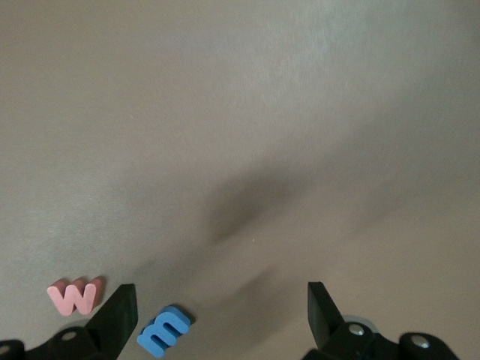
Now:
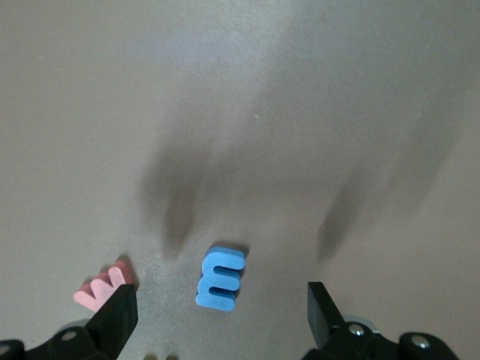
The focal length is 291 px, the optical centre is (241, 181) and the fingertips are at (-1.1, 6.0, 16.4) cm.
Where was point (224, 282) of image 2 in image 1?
[165, 336]
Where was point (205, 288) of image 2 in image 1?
[149, 333]
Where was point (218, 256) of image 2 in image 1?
[172, 316]
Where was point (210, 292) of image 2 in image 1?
[151, 338]
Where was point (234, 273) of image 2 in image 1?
[176, 333]
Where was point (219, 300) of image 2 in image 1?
[154, 346]
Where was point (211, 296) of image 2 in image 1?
[150, 341]
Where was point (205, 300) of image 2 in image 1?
[144, 341]
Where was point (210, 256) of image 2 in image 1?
[166, 313]
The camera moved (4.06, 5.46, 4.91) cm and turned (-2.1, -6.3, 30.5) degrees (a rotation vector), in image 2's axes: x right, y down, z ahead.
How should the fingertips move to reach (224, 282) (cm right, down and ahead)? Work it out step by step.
In image 1: (165, 336)
Lens distortion: small
With the camera's turn undone = (165, 336) rotated by (2.1, 6.3, -30.5) degrees = (281, 330)
Parallax in x = 281 - 224 = 57 px
Pixels from centre = 281 - 241 = 40 px
Depth = (focal length × move right - pixels from centre × move ahead) / parallax = (291 × 4.06 - 40 × 4.91) / 57 = (1181.46 - 196.4) / 57 = 985.06 / 57 = 17.3 cm
Right of the camera = (x - centre x) × depth / focal length = (224 - 241) × 17.3 / 291 = -1.0 cm
Down from the camera = (y - centre y) × depth / focal length = (282 - 181) × 17.3 / 291 = 6.0 cm
Offset = (right, down, depth) - fingertips = (-1.0, 6.0, 17.3) - (-1.1, 6.0, 16.4) = (0.1, 0.0, 0.9) cm
Between the fingers? maybe
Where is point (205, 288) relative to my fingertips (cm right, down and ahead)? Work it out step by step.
In image 1: (149, 333)
Lens distortion: small
With the camera's turn undone = (149, 333) rotated by (2.1, 6.3, -30.5) degrees = (266, 335)
Parallax in x = 266 - 205 = 61 px
Pixels from centre = 266 - 241 = 25 px
Depth = (focal length × move right - pixels from centre × move ahead) / parallax = (291 × 4.06 - 25 × 4.91) / 61 = (1181.46 - 122.75) / 61 = 1058.71 / 61 = 17.4 cm
Right of the camera = (x - centre x) × depth / focal length = (205 - 241) × 17.4 / 291 = -2.2 cm
Down from the camera = (y - centre y) × depth / focal length = (288 - 181) × 17.4 / 291 = 6.4 cm
Offset = (right, down, depth) - fingertips = (-2.2, 6.4, 17.4) - (-1.1, 6.0, 16.4) = (-1.1, 0.4, 1.0) cm
Between the fingers? maybe
